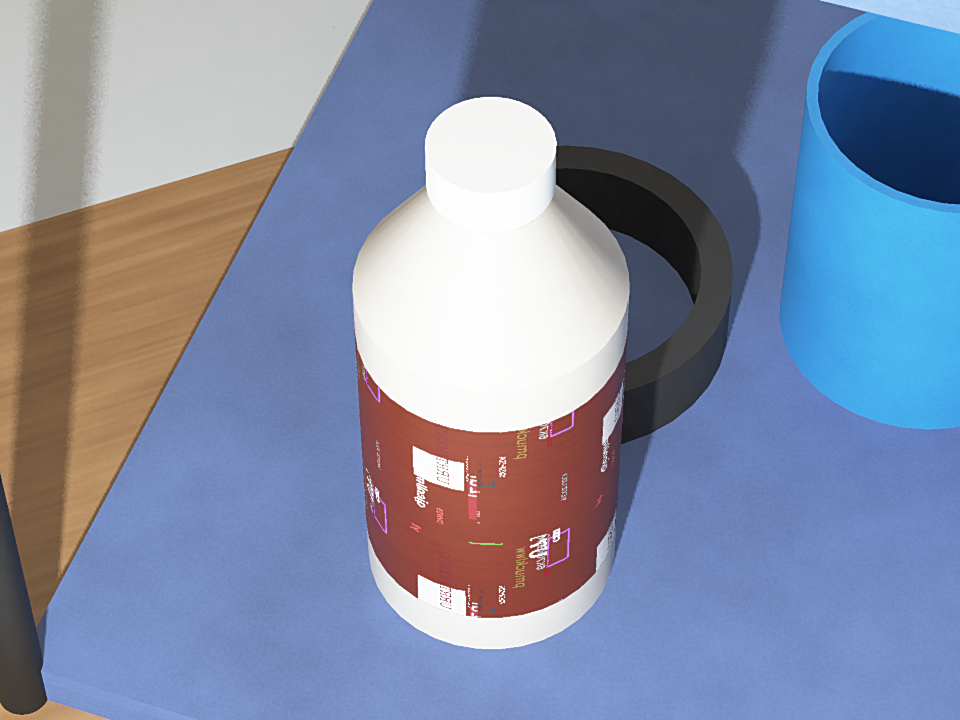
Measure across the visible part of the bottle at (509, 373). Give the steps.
Physical size ≈ 6.5 cm
Edges: (357, 373), (624, 373)
Size in pixels = 624 - 357 = 267 px
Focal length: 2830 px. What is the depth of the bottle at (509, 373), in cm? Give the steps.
Distance from the camera = focal length × physical size / size in pixels = 2830 × 6.5 / 267 = 68.9 cm
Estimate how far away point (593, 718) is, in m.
0.737
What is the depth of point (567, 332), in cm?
66.5
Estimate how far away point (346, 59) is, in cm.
88.7
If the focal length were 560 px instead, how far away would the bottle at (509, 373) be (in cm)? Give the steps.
Distance from the camera = focal length × physical size / size in pixels = 560 × 6.5 / 267 = 13.6 cm
